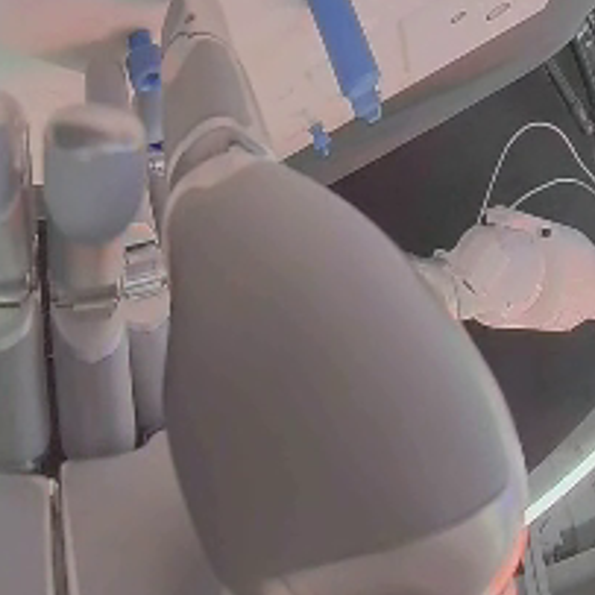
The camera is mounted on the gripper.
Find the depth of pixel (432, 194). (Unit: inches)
Around 30.5 inches.
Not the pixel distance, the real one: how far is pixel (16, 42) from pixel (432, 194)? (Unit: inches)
Around 30.6 inches.
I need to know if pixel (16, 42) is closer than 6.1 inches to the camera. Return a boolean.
True
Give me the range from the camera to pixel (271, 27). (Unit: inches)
Around 6.6 inches.
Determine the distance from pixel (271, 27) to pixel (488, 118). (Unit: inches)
Around 27.8 inches.
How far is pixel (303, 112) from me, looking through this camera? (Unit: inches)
Around 12.1 inches.
